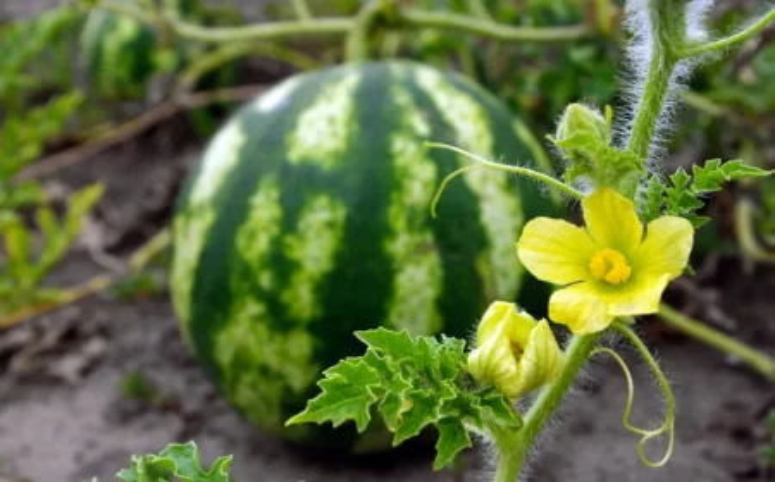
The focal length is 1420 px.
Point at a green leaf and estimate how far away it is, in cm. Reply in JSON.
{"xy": [409, 391], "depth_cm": 31.1}
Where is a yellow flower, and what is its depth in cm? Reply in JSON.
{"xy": [605, 260], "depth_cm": 30.8}
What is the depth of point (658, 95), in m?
0.312
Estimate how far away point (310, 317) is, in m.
0.464
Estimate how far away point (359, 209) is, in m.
0.465
